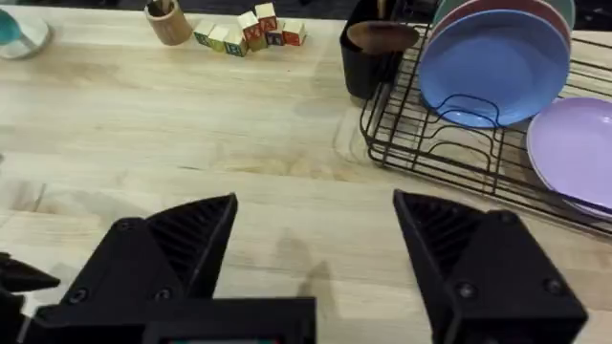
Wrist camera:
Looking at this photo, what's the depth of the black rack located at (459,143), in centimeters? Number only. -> 52.2
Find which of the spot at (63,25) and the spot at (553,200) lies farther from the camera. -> spot at (63,25)
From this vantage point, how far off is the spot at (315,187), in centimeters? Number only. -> 50.5
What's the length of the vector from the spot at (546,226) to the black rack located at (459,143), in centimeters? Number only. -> 15.8
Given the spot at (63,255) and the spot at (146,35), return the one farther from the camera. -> spot at (146,35)
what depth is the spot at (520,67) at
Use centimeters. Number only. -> 45.8
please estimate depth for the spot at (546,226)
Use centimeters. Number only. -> 46.4
